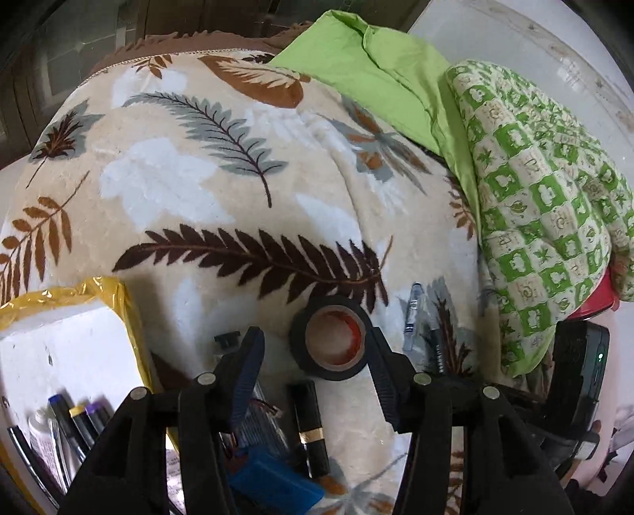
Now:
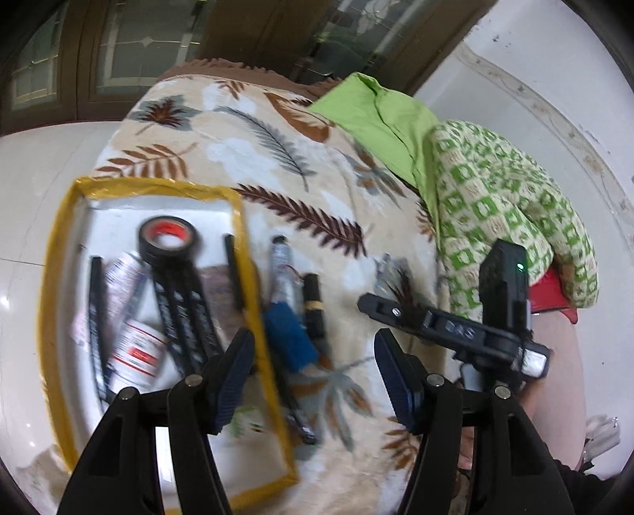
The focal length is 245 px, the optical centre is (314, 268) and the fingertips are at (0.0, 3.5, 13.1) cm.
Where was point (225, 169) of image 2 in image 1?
[125, 208]
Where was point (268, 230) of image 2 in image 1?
[207, 314]
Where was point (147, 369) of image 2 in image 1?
out of view
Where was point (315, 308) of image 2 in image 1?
[313, 440]
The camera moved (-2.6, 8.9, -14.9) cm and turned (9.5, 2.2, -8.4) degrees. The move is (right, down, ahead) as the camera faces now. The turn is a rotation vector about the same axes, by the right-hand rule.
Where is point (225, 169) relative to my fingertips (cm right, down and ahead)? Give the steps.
Match in image 1: (125, 208)
Lens distortion: too large to triangulate
Estimated depth ≈ 29.4 cm
Right of the camera ≈ -12.0 cm
Down from the camera ≈ -13.3 cm
Offset = (right, down, depth) - fingertips = (-12.0, -13.3, 29.4) - (0.0, 3.5, 13.1) = (-12.0, -16.8, 16.3) cm
Between the fingers? no
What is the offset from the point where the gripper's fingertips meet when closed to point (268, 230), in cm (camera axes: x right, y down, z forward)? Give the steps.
Match in image 1: (207, 314)
Lens distortion: small
With the camera's turn undone = (207, 314) rotated by (-9.5, -2.2, 8.4) degrees = (182, 341)
Parallax in y = 341 - 230 = 111 px
Pixels from centre = 341 - 268 = 73 px
Depth = (focal length × move down - pixels from centre × move ahead) / parallax = (245 × 8.9 - 73 × (-14.9)) / 111 = (2180.5 - (-1087.7)) / 111 = 3268.2 / 111 = 29.4 cm
Right of the camera ≈ -5.7 cm
Down from the camera ≈ -4.6 cm
Offset = (right, down, depth) - fingertips = (-5.7, -4.6, 29.4) - (0.0, 3.5, 13.1) = (-5.7, -8.1, 16.3) cm
Between the fingers? no
